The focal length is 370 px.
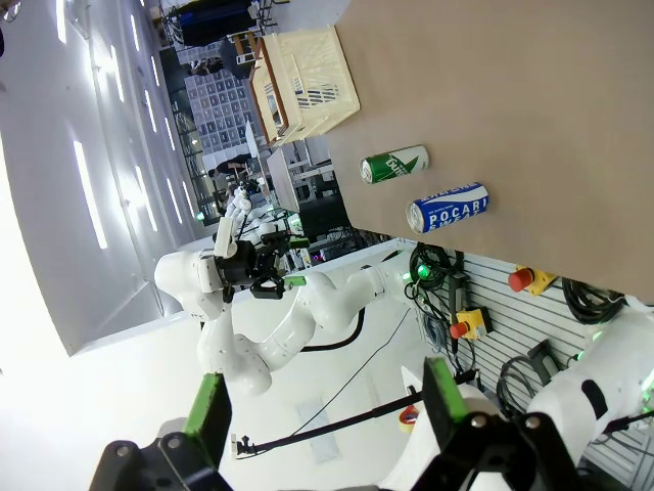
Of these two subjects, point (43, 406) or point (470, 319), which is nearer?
point (470, 319)

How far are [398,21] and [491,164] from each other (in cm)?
34.1

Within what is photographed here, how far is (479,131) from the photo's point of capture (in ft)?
1.790

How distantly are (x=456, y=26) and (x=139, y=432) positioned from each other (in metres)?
1.950

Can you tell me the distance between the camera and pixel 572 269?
1.485ft

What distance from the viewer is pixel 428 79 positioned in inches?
24.31

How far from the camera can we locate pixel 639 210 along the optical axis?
1.026ft

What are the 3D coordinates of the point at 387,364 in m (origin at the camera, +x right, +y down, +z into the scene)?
(0.301, 0.488, 1.628)

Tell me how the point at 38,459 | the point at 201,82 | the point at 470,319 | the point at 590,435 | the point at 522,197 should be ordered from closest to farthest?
1. the point at 590,435
2. the point at 522,197
3. the point at 470,319
4. the point at 38,459
5. the point at 201,82

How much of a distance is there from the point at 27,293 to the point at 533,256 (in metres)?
2.260

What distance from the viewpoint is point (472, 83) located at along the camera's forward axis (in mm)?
513

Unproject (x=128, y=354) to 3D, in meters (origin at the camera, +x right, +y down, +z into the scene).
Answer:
(-0.893, 0.449, 1.526)

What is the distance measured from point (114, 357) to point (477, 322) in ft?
5.055

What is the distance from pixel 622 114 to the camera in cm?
29.3

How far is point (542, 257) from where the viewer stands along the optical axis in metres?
0.511

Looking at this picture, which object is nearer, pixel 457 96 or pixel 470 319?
pixel 457 96

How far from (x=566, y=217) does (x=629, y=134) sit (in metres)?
0.161

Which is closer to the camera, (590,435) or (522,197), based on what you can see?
(590,435)

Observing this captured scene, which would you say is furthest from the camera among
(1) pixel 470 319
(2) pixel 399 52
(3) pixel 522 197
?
(1) pixel 470 319

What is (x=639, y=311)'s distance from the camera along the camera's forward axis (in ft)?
1.402

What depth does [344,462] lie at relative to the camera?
1.575 metres

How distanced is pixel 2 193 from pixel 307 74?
1982mm

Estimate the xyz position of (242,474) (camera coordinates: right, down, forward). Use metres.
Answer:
(-0.369, 1.016, 1.519)
